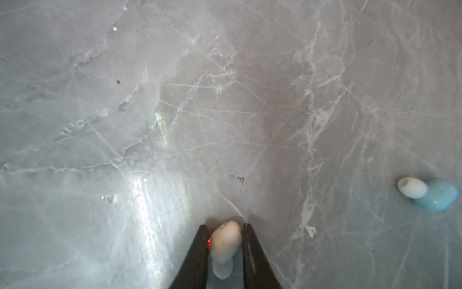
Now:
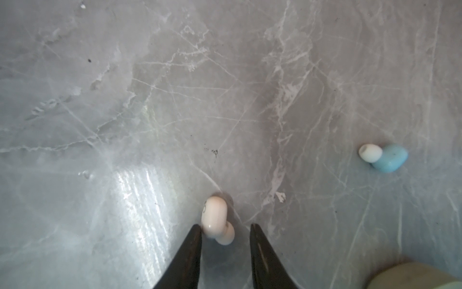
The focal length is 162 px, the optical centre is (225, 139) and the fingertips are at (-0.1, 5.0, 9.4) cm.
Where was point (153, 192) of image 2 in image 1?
[176, 220]
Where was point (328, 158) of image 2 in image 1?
[362, 190]
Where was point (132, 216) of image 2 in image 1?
[154, 245]
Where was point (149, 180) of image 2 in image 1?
[172, 206]
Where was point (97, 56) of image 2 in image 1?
[126, 78]
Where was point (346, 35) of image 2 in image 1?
[381, 58]
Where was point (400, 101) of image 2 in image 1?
[443, 129]
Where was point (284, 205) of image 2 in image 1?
[315, 240]
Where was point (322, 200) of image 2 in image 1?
[356, 238]
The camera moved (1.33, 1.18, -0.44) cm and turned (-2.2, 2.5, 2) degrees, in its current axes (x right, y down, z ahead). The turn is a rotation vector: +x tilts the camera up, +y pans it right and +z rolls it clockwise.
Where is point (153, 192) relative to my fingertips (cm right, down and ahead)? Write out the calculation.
Match in image 1: (176, 220)
Lens distortion: small
With the camera's turn undone = (176, 220) rotated by (2.2, -2.5, -2) degrees = (172, 215)
Disparity in y = 215 - 192 = 23 px
Pixels from centre = 215 - 139 = 76 px
Depth = (focal length · move down - pixels from centre · move ahead) / disparity = (162 · 1.18 - 76 · (-0.44)) / 23 = (191.16 - (-33.44)) / 23 = 224.6 / 23 = 9.8 cm
Right of the camera ≈ -4.3 cm
Down from the camera ≈ 3.0 cm
Offset = (right, down, depth) - fingertips = (-4.3, 3.0, 9.8) - (-0.1, 5.0, 9.4) = (-4.2, -2.0, 0.4) cm
Between the fingers? maybe
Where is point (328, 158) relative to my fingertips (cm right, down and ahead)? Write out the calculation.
Match in image 1: (362, 190)
Lens distortion: small
With the camera's turn undone = (362, 190) rotated by (2.2, -2.5, -2) degrees = (350, 177)
Disparity in x = 350 - 328 = 22 px
Pixels from centre = 350 - 225 = 125 px
Depth = (focal length · move right - pixels from centre · move ahead) / disparity = (162 · 1.33 - 125 · (-0.44)) / 22 = (215.46 - (-55)) / 22 = 270.46 / 22 = 12.3 cm
Right of the camera = (x - centre x) · depth / focal length = (328 - 225) · 12.3 / 162 = 7.8 cm
Down from the camera = (y - centre y) · depth / focal length = (158 - 139) · 12.3 / 162 = 1.4 cm
Offset = (right, down, depth) - fingertips = (7.8, 1.4, 12.3) - (-0.1, 5.0, 9.4) = (7.9, -3.6, 2.9) cm
Between the fingers? no
